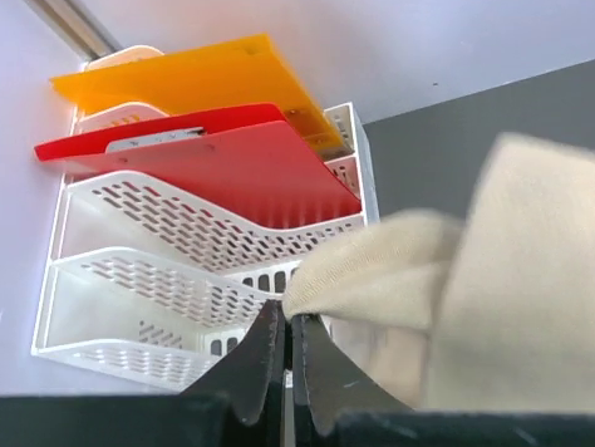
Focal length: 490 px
Depth-wise, of the point at <387, 214> and the point at <30, 259>, the nearer is the point at <30, 259>.
Depth-wise, of the point at <156, 360> and the point at <224, 310>, the nearer is the point at <156, 360>.
distance from the point at <197, 327> to the point at <412, 99> is roughly forty-one centimetres
The point at <227, 342> lies at a distance from the point at <387, 214> of about twenty-seven centimetres.
